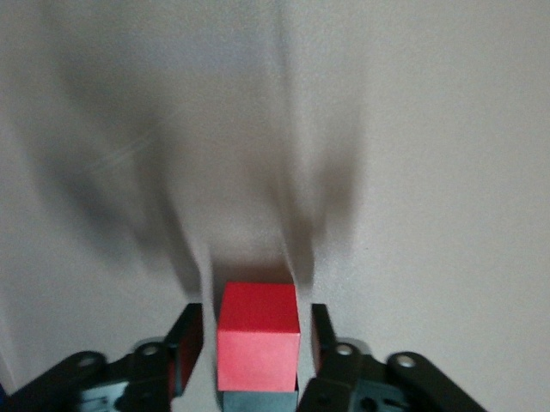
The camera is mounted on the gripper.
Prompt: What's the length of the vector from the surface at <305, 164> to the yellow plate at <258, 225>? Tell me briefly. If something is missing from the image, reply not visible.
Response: not visible

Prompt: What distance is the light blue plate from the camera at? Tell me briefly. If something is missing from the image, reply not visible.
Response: not visible

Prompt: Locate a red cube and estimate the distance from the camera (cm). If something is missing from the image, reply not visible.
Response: <259, 339>, 12.7cm

